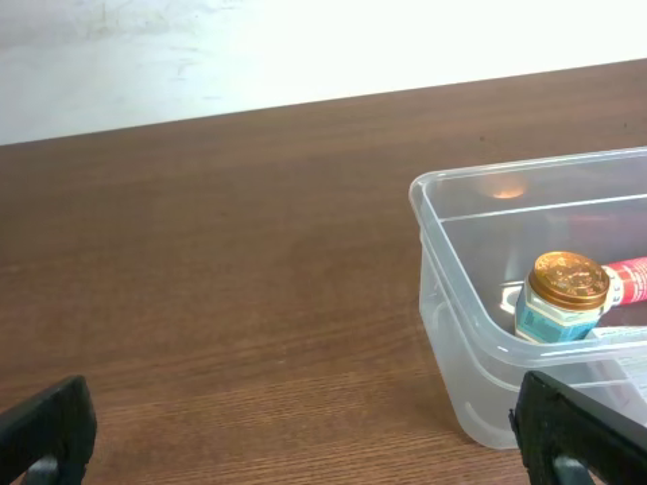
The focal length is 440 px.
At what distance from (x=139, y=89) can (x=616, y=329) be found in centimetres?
56.4

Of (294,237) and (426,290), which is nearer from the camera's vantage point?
(426,290)

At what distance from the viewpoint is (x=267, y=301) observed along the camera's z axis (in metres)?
0.326

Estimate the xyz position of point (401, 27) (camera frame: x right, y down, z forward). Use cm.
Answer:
(9.9, -27.6, 56.3)

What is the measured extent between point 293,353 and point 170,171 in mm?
291

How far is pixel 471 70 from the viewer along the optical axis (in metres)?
0.613

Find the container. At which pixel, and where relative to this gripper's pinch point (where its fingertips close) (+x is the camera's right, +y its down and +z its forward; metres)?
[442, 271], offset (0.061, -0.020, 0.115)

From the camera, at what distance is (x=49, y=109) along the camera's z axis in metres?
0.550

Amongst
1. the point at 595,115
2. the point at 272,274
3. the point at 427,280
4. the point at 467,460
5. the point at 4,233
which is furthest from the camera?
the point at 595,115

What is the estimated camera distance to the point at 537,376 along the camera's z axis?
9.1 cm

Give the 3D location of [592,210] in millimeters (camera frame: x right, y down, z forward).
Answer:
(170, -20, 282)

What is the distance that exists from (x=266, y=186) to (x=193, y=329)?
0.611 feet

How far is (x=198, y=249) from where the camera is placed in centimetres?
37.7

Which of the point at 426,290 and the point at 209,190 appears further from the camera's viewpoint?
the point at 209,190

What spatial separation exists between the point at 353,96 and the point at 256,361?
437 millimetres

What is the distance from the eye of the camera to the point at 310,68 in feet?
1.887

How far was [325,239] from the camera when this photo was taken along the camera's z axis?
0.377m

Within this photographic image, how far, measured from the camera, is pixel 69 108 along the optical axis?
55.3 cm
